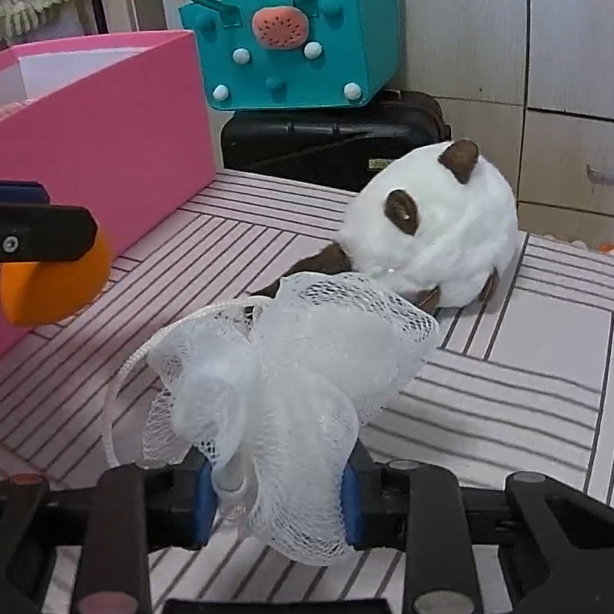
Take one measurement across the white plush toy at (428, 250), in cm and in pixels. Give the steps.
True span ≈ 7.4 cm
Opposite edges: (361, 191), (481, 297)
Span in pixels = √((481 - 361)² + (297 - 191)²) = 160 px
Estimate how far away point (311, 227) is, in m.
0.337
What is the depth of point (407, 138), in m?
0.811
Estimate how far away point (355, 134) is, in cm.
82.7
